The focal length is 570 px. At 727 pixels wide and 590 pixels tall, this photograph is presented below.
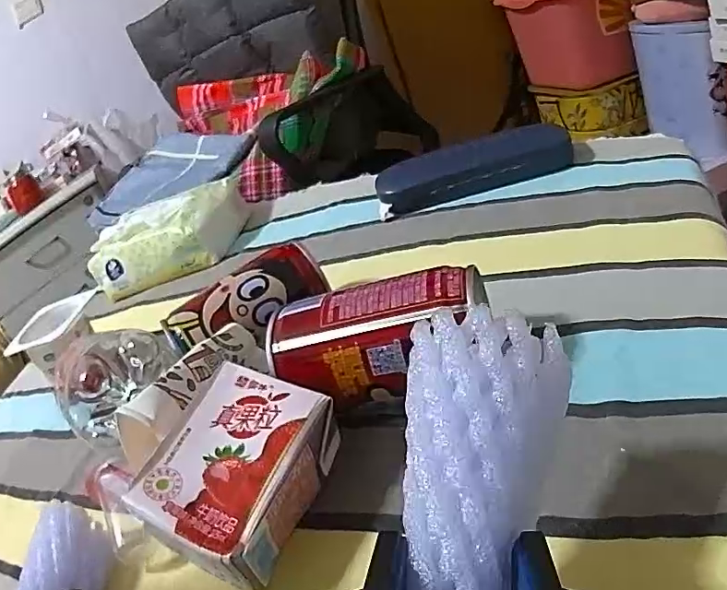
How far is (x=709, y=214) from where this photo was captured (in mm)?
281

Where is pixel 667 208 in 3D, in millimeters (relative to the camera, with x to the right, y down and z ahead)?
(174, -57, 297)

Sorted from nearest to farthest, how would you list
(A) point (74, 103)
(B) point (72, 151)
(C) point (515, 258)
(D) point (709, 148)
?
1. (C) point (515, 258)
2. (D) point (709, 148)
3. (B) point (72, 151)
4. (A) point (74, 103)

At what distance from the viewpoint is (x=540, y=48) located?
3.192 ft

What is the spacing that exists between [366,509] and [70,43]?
68.73 inches

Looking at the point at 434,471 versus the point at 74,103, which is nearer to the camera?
the point at 434,471

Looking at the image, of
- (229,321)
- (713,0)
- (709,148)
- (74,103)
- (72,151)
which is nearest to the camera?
(229,321)

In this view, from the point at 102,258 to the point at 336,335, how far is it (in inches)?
14.39

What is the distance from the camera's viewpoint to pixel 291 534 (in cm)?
18.6

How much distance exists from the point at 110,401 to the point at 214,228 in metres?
0.27

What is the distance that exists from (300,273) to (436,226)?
12.1 centimetres

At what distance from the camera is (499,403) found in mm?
113

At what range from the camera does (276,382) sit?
207mm

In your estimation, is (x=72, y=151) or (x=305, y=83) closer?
(x=305, y=83)

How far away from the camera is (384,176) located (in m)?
0.42

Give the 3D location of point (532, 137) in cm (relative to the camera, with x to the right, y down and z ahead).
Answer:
(12.1, -12.1, 40.1)

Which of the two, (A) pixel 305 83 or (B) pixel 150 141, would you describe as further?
(B) pixel 150 141

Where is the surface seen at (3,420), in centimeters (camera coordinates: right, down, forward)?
(-31.4, 8.8, 40.9)

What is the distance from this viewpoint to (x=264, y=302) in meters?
0.28

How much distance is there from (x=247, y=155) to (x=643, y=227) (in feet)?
2.22

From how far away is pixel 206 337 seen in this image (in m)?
0.28

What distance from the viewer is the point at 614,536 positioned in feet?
0.48

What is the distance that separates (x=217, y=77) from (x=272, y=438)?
941 millimetres
